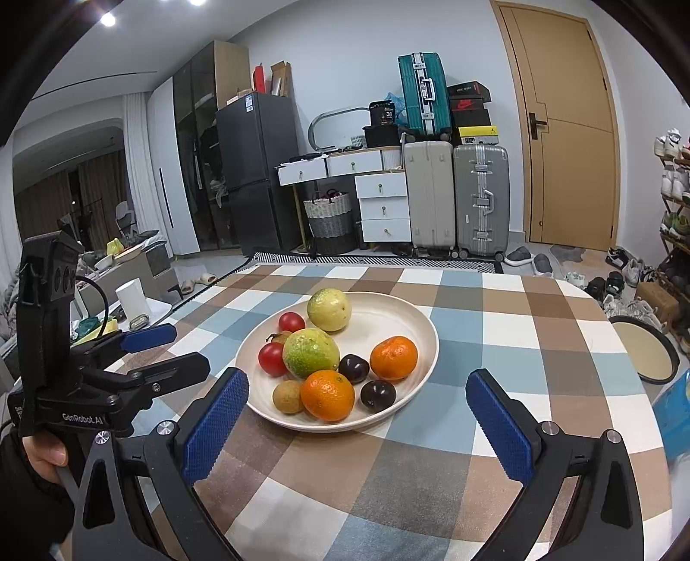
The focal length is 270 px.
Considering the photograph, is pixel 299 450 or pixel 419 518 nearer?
pixel 419 518

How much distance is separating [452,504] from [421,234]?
1674mm

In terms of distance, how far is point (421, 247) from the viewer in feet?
5.601

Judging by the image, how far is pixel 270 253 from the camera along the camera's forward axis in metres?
2.140

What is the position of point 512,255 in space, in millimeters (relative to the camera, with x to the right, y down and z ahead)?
(972, -273, 1447)

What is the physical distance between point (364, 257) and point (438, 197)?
64.3 centimetres

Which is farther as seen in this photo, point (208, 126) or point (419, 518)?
point (208, 126)

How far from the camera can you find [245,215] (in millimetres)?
2084

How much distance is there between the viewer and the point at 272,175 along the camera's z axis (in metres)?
1.842

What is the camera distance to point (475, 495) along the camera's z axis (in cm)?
12.1

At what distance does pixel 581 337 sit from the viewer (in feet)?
0.720

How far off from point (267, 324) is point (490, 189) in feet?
4.937

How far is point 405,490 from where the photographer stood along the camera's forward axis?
0.135m

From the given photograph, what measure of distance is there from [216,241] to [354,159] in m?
1.775

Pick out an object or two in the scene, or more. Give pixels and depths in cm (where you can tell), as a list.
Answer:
- cream plate [414,319]: 27.6 cm
- round dark-rimmed tray [642,354]

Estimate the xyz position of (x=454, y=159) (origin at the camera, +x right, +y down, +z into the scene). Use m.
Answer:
(0.573, -0.832, 1.348)

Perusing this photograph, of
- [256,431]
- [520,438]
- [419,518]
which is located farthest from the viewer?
[256,431]

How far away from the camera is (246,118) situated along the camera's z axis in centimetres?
159.1
